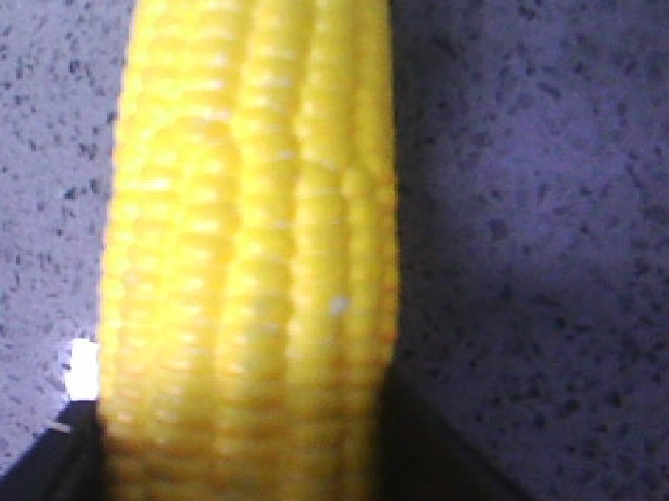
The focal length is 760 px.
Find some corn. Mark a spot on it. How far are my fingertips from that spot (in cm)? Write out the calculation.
Where the fingertips would meet: pixel (249, 453), depth: about 11.7 cm
Corn: pixel (251, 280), depth: about 10.0 cm
Ahead = object depth - fingertip depth = 10.0 - 11.7 = -1.7 cm
Right of the fingertips: about 0.0 cm
Down from the fingertips: about -2.7 cm
Distance = sqrt(ahead^2 + right^2 + down^2) = sqrt((-1.7)^2 + 0.0^2 + (-2.7)^2) = 3.2 cm
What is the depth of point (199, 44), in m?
0.106
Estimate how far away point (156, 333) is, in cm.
10.3
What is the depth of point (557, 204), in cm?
13.3
